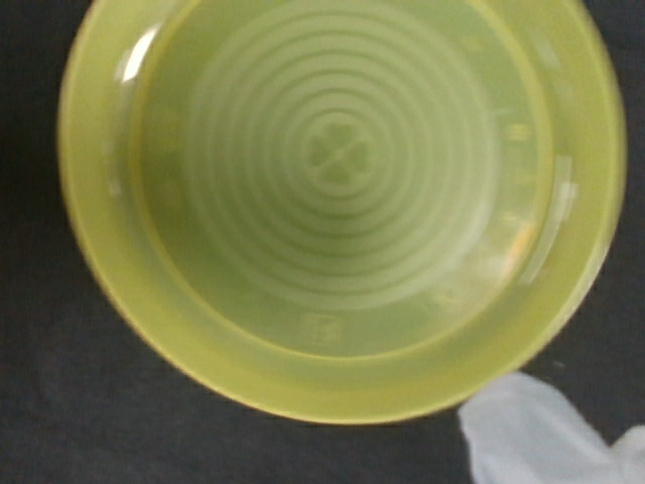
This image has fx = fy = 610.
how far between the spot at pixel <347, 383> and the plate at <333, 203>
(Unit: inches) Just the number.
2.5
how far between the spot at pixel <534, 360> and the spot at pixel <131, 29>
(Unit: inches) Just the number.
7.2
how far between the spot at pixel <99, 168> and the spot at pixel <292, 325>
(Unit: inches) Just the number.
3.4
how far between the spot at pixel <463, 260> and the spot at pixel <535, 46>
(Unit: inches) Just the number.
3.1
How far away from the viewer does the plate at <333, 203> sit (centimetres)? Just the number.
21.9
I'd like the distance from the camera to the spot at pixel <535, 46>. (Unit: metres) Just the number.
0.214
